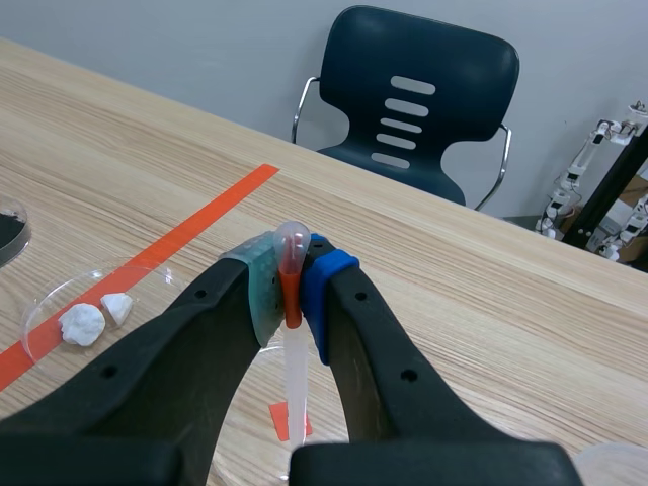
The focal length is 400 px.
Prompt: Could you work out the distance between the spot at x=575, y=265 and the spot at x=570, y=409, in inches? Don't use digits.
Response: Seven inches

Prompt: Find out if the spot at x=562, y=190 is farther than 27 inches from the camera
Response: Yes

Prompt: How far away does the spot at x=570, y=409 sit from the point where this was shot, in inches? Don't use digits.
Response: Ten inches

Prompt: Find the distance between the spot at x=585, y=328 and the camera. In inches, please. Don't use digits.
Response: Twelve inches

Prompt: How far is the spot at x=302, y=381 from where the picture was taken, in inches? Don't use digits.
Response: Five inches

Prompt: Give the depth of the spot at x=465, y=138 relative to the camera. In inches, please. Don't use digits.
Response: Thirty-eight inches

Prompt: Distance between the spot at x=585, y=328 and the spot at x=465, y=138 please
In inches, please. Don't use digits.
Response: Twenty-nine inches

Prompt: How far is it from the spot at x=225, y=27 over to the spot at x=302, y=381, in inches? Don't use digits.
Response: Thirty-nine inches

